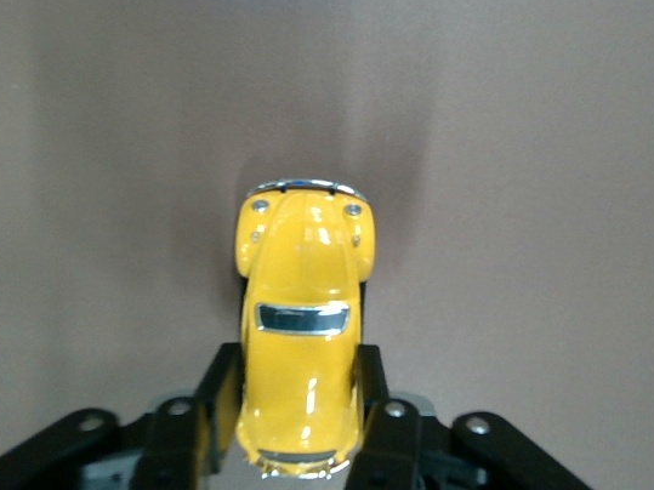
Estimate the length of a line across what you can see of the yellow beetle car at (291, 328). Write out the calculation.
Real size ≈ 3.8 cm
Endpoints: (242, 328), (360, 328)
Size in pixels = 360 − 242 = 118 px
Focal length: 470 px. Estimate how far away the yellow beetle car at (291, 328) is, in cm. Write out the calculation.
Distance = focal length × real size ÷ size in pixels = 470 × 3.8 ÷ 118 = 15.1 cm
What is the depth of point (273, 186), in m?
0.165
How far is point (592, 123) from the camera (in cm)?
17.1
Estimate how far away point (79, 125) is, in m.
0.160
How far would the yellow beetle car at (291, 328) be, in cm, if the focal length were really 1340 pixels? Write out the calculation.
Distance = focal length × real size ÷ size in pixels = 1340 × 3.8 ÷ 118 = 43.2 cm
